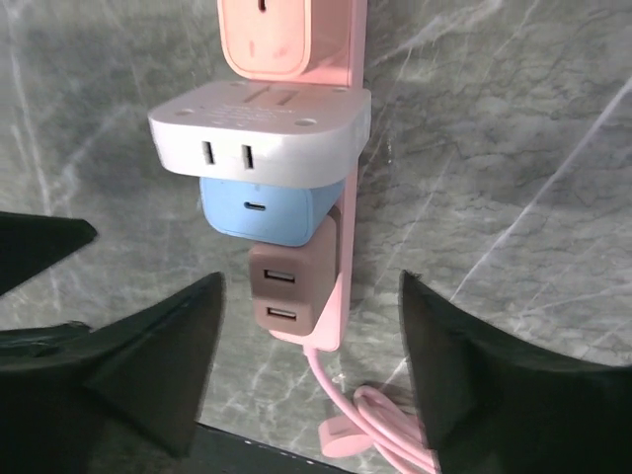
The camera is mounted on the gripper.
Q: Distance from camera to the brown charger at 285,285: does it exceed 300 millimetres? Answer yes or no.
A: no
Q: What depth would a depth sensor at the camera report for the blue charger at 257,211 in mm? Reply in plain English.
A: Roughly 136 millimetres.
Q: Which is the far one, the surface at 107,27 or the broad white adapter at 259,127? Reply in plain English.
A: The surface at 107,27, I'd say.
